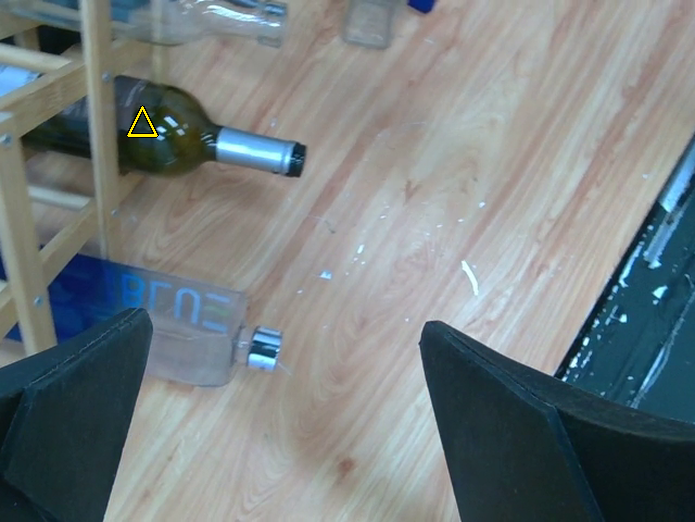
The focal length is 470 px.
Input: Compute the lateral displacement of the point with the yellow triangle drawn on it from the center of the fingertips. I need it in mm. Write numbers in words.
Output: Left: one hundred twelve millimetres
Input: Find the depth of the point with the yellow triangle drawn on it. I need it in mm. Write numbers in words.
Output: Three hundred fifty-three millimetres
